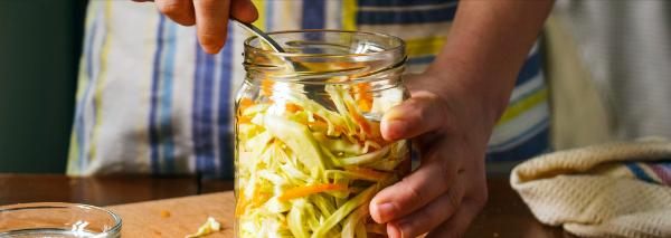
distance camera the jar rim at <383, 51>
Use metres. ~0.753 metres
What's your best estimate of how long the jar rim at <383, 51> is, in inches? ~3.2 inches
